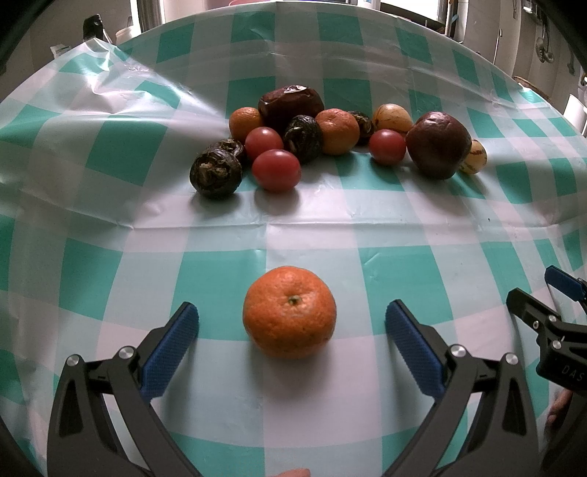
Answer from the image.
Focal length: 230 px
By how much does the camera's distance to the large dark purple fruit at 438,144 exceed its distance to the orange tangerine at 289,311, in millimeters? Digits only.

69

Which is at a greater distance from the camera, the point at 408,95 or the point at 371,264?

point at 408,95

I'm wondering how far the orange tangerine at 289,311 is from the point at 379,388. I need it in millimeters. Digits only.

65

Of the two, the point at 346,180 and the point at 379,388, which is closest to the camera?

point at 379,388

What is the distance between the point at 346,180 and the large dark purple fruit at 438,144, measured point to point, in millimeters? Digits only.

91

